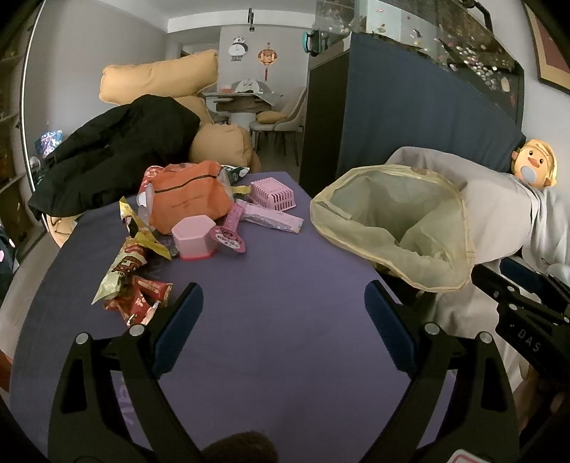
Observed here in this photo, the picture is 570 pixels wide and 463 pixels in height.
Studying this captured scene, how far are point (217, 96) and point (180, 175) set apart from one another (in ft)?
8.837

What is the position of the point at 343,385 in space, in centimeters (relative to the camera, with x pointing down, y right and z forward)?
(12.9, 5.0, 14.1)

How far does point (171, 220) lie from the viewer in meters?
0.302

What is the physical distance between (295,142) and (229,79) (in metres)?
2.177

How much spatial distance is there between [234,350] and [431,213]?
0.384 m

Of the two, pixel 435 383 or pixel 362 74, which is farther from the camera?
pixel 362 74

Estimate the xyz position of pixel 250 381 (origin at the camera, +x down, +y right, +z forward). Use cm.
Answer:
(12.5, -2.6, 14.5)

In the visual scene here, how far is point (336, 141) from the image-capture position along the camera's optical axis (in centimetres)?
51.7

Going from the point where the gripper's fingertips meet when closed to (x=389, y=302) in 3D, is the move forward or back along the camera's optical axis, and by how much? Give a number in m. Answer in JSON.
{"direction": "back", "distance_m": 0.047}

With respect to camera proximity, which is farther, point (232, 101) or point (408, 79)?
point (232, 101)

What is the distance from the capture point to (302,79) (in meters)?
3.539

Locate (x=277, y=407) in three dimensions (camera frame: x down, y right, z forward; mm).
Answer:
(138, -4, 127)

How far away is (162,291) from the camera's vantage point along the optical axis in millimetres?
186

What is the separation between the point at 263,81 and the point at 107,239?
4.268 metres

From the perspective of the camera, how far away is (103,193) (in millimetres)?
387

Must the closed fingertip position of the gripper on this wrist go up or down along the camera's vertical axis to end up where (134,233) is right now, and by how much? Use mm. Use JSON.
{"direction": "up", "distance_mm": 28}

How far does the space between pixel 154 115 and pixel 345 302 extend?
80.5cm

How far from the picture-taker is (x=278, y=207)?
370 millimetres

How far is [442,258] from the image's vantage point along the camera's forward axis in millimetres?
285

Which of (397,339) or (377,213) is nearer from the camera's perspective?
(397,339)

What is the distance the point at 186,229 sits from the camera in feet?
0.888

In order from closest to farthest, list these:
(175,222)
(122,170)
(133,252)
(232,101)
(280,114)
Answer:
(133,252), (175,222), (122,170), (280,114), (232,101)

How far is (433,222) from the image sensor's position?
31.2cm

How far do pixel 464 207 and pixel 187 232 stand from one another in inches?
17.18

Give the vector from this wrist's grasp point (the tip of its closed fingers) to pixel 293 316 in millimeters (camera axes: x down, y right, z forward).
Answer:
(52, 11, 73)

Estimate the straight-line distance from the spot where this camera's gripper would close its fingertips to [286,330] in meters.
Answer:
0.086

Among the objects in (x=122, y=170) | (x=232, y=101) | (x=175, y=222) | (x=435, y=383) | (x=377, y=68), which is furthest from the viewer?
(x=232, y=101)
